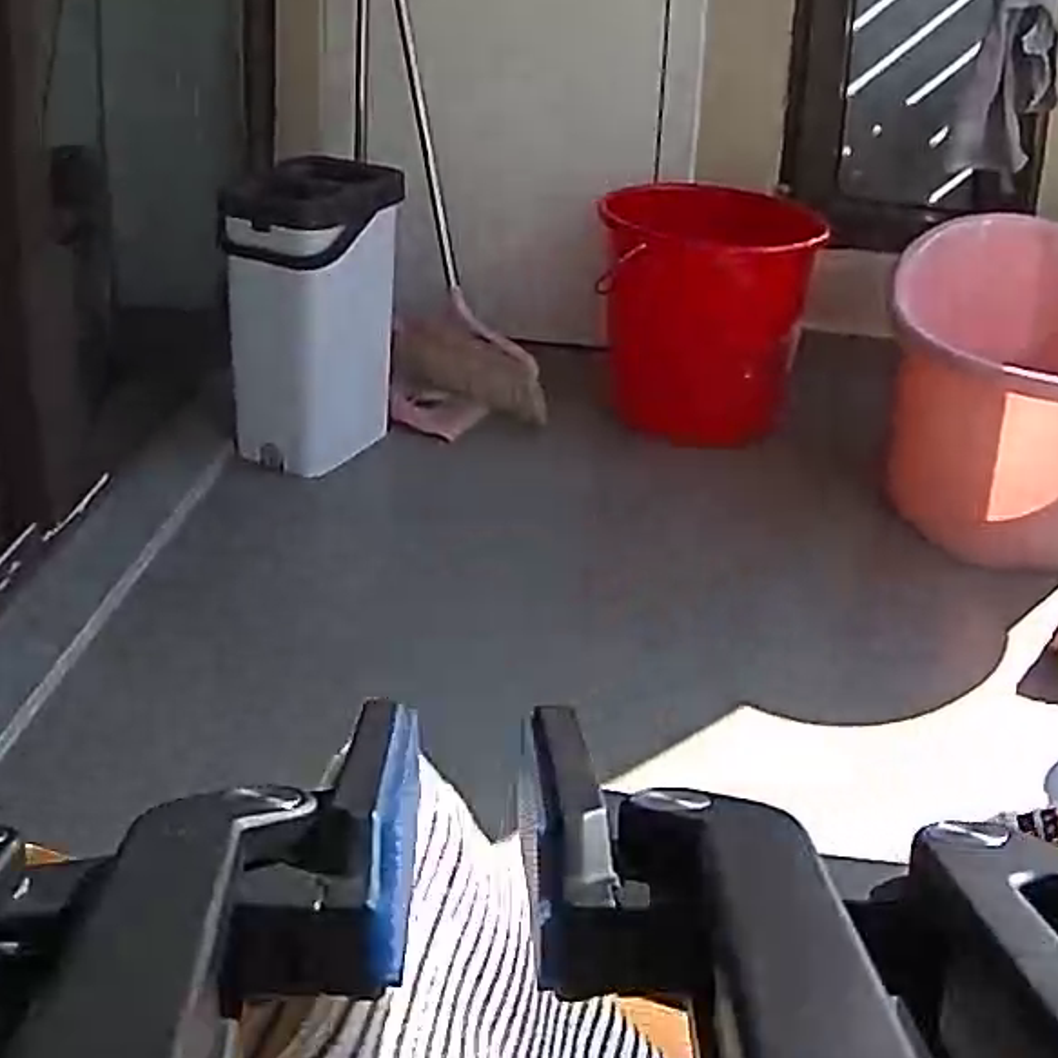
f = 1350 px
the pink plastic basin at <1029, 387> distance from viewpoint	1.52 m.
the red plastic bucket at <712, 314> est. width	0.29 m.
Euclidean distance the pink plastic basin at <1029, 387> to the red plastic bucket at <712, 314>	0.49 m.
